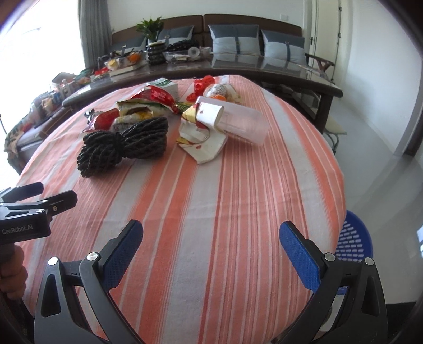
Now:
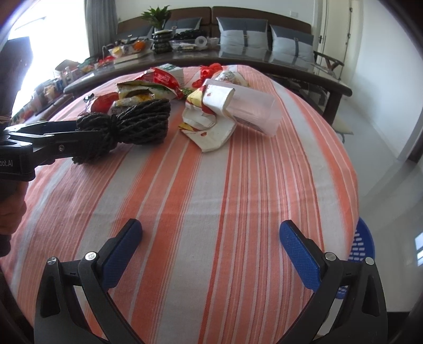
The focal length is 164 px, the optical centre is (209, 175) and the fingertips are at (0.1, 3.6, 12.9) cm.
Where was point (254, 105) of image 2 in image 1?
[243, 120]
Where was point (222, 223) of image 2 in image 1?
[217, 223]
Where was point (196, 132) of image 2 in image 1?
[192, 145]
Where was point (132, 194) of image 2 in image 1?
[138, 203]
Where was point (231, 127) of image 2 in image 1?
[223, 140]
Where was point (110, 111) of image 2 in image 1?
[112, 127]
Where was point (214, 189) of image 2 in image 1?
[209, 196]
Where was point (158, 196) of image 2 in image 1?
[161, 204]
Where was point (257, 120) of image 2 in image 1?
[245, 133]
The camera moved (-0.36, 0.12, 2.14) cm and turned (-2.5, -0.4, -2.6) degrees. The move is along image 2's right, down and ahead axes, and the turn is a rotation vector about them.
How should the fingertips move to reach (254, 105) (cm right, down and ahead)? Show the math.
Match in image 1: (243, 120)
Lens distortion: small
With the camera's turn undone = (243, 120) rotated by (2.5, 0.4, 2.6) degrees = (247, 113)
Parallax in y = 113 − 105 = 8 px, too small to triangulate
Estimated depth ≈ 13.3 cm
Right of the camera ≈ 4.0 cm
Down from the camera ≈ -6.2 cm
Offset = (right, down, depth) − fingertips = (4.0, -6.2, 13.3) − (0.1, 3.6, 12.9) = (3.9, -9.8, 0.4) cm
Between the fingers? no
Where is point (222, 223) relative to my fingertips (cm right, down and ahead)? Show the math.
Match in image 1: (217, 223)
Lens distortion: small
With the camera's turn undone = (217, 223) rotated by (2.5, 0.4, 2.6) degrees = (216, 216)
Parallax in y = 216 − 223 = -7 px, too small to triangulate
Estimated depth ≈ 11.1 cm
Right of the camera ≈ 0.9 cm
Down from the camera ≈ 3.4 cm
Offset = (right, down, depth) − fingertips = (0.9, 3.4, 11.1) − (0.1, 3.6, 12.9) = (0.8, -0.2, -1.8) cm
Between the fingers? yes
